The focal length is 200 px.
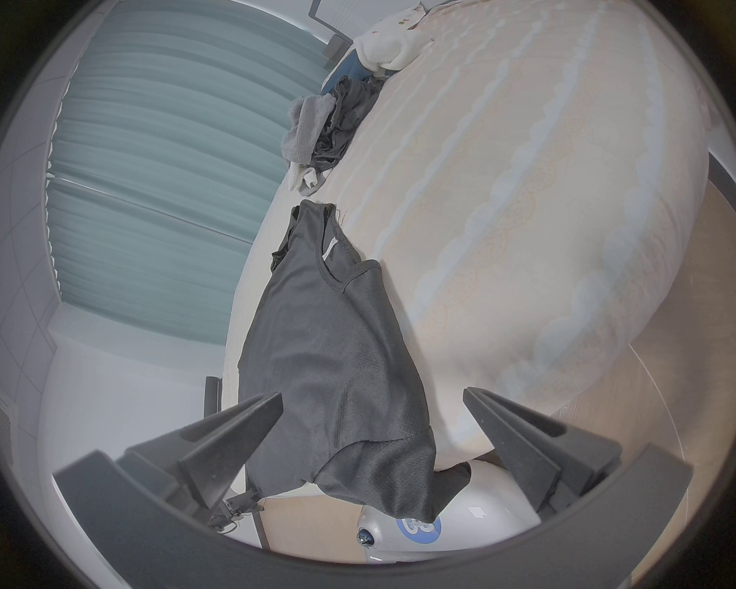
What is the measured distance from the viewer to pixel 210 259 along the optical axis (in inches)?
60.34

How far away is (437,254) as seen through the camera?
13.3 cm

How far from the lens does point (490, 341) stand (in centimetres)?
9.5

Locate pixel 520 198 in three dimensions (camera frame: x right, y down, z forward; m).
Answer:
(0.091, -0.057, 0.094)

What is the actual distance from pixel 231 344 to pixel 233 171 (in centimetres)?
126.5

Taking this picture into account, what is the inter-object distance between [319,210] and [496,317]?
294mm

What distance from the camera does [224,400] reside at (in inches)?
31.74

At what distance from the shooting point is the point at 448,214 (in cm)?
13.3

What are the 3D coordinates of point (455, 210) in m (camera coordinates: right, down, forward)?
(0.063, -0.060, 0.129)

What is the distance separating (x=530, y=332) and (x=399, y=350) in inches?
3.17

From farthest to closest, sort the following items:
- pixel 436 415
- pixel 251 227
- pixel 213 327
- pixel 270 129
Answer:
pixel 213 327, pixel 251 227, pixel 270 129, pixel 436 415

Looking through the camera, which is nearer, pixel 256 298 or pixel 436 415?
pixel 436 415

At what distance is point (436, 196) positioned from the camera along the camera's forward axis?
0.15m

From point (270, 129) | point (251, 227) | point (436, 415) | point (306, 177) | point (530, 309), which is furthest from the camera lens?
point (251, 227)

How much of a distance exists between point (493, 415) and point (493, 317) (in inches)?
2.05

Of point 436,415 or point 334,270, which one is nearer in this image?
point 436,415

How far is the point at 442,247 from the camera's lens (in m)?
0.13

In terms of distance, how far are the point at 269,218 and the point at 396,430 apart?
1.10 metres

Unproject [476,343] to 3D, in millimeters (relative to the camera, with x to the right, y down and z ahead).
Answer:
(60, 27, 100)

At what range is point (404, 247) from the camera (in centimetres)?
15.9

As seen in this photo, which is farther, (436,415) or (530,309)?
(436,415)

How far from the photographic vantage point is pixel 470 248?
11.5 centimetres

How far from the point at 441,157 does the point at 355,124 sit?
0.31 meters
